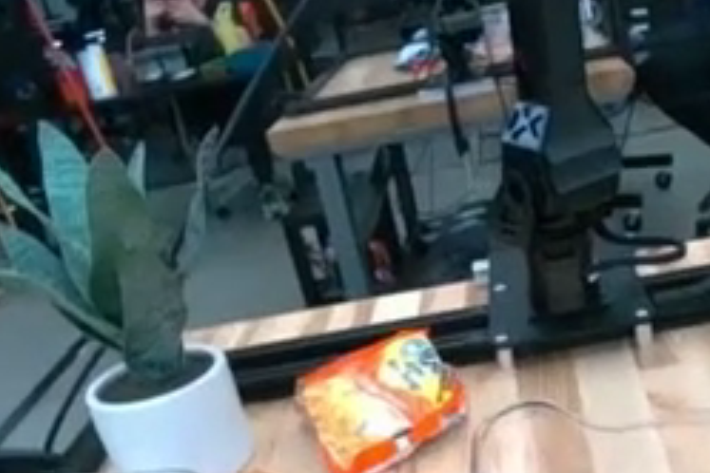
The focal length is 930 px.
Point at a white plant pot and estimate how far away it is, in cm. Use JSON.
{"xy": [175, 431], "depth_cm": 62.5}
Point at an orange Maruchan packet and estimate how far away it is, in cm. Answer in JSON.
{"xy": [383, 403], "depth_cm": 64.9}
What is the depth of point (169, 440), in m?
0.625
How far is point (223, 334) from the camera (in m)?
0.904
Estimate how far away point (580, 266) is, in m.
0.717
